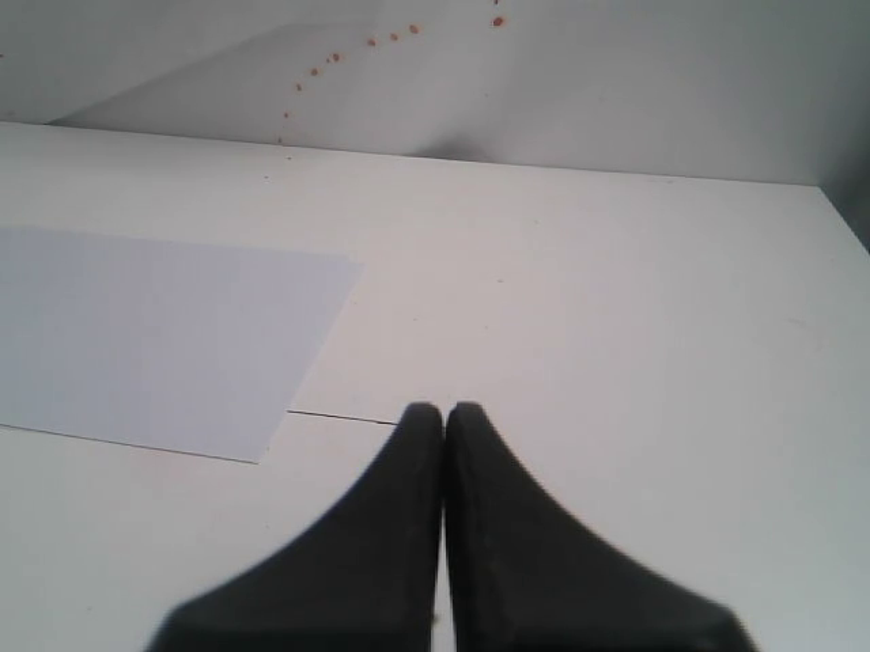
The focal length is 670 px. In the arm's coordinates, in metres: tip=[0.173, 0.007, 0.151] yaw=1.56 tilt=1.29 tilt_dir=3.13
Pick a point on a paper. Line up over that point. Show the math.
Paper: at (140, 342)
Where the gripper would land: below the picture
Gap right in the picture ≈ -0.181 m
Gap up in the picture ≈ 0.250 m
Picture right, in the arm's axes = (cos(yaw), sin(yaw)) = (cos(1.56), sin(1.56)) = (0.011, 1.000)
Picture up, in the arm's axes = (-sin(yaw), cos(yaw)) = (-1.000, 0.011)
Move = gap right · picture right + gap up · picture up = -0.181 · (0.011, 1.000) + 0.250 · (-1.000, 0.011) = (-0.252, -0.178) m
New position = tip + move = (0.173, 0.007) + (-0.252, -0.178) = (-0.079, -0.171) m
Distance to move = √((-0.252)² + (-0.178)²) = 0.309 m
Lined up to begin with (within 0.02 m)? 0.309 ≥ 0.02, so no
